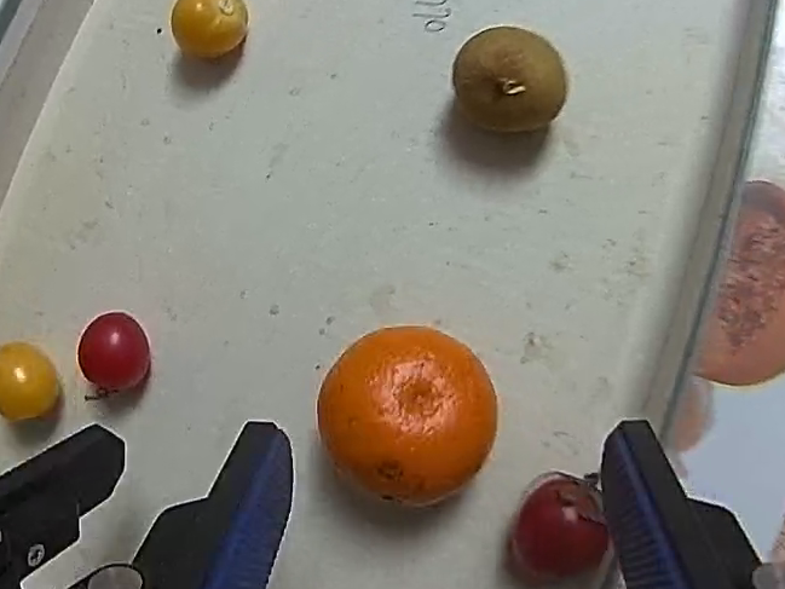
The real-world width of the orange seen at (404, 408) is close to 0.039 meters.
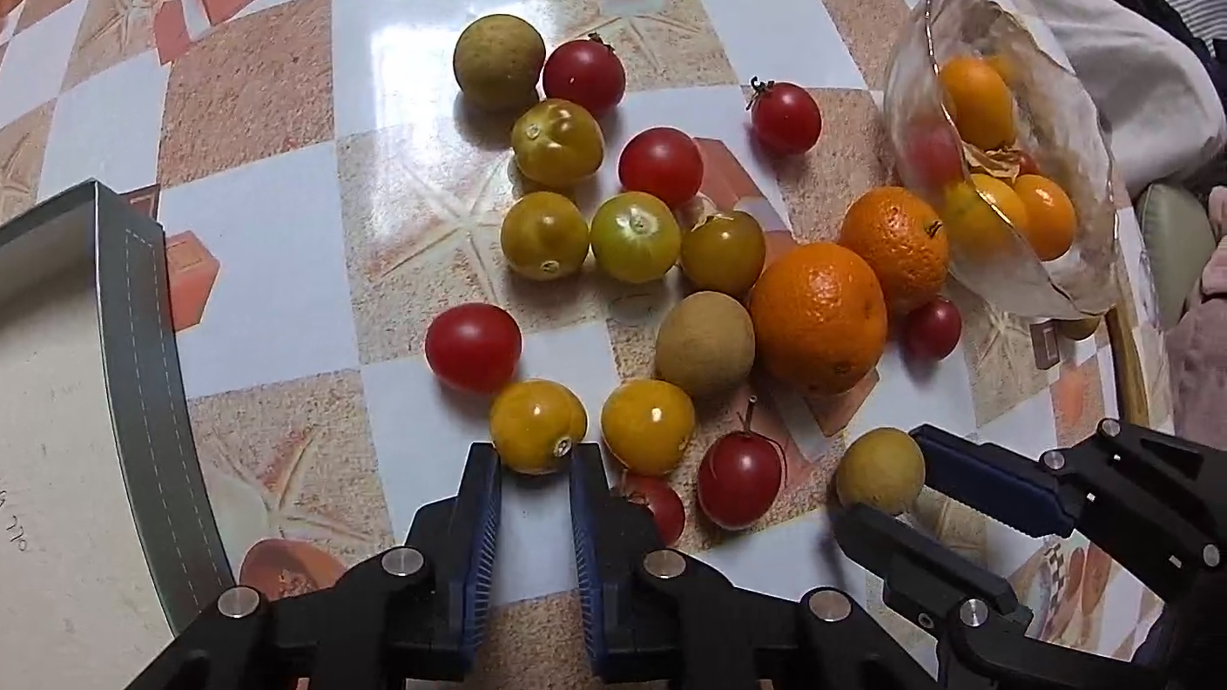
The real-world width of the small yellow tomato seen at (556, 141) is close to 0.023 meters.
